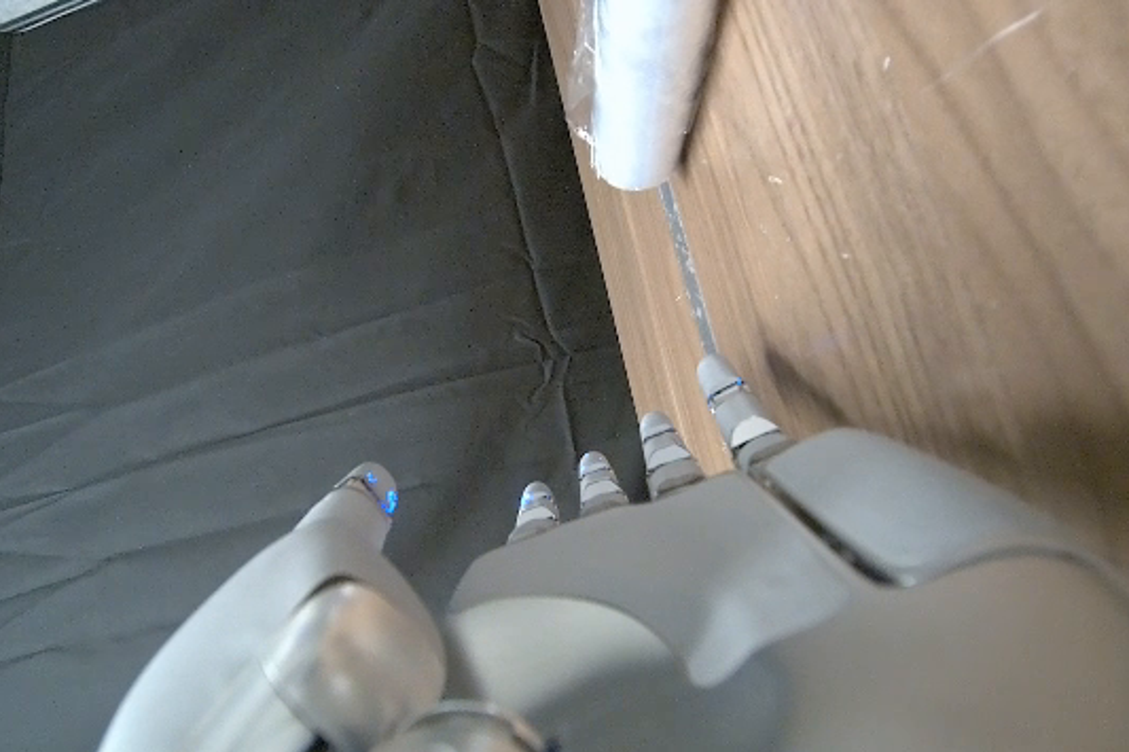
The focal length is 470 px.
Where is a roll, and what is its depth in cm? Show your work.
Pixel: (642, 87)
Endpoints: (592, 95), (697, 95)
Span in pixels = 697 − 592 = 105 px
Actual span ≈ 4.4 cm
Distance from the camera = focal length × actual span ÷ span in pixels = 470 × 4.4 ÷ 105 = 19.7 cm
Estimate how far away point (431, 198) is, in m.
0.606
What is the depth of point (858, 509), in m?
0.062
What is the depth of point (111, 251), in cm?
64.7
